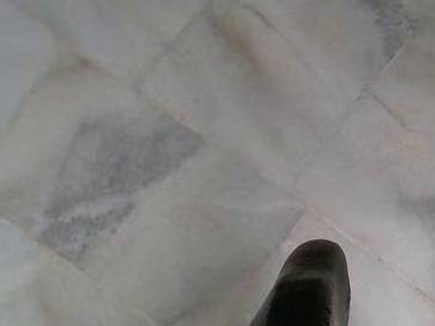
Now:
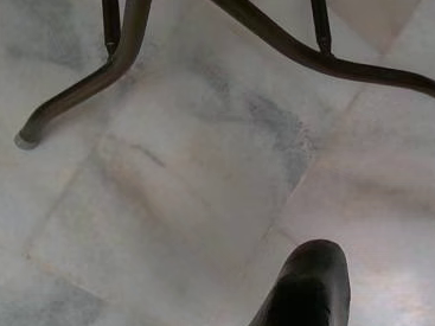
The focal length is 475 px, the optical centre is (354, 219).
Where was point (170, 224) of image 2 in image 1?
[271, 78]
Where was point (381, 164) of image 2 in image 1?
out of view
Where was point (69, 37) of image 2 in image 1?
out of view
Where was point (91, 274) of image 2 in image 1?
[195, 112]
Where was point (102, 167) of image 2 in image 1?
[214, 21]
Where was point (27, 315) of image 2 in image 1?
[133, 142]
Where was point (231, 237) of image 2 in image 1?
[327, 96]
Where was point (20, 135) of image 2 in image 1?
out of view
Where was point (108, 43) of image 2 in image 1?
out of view
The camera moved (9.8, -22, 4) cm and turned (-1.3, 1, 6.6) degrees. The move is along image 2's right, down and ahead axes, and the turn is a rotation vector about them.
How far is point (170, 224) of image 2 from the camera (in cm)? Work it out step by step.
In image 1: (271, 78)
Lens distortion: small
Corrected for the turn = (271, 78) rotated by (1.3, -1, -6.6) degrees = (245, 77)
Shift in y = 77 - 224 = -147 px
Pixels from centre = 77 - 219 = -142 px
Depth = (focal length * move down - pixels from centre * move ahead) / shift = (475 * (-22) - (-142) * 4) / (-147) = (-10450 - (-568)) / (-147) = -9882 / (-147) = 67.2 cm
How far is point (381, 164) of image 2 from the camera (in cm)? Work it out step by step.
In image 1: out of view, so can't triangulate
Depth by eye: about 69.3 cm
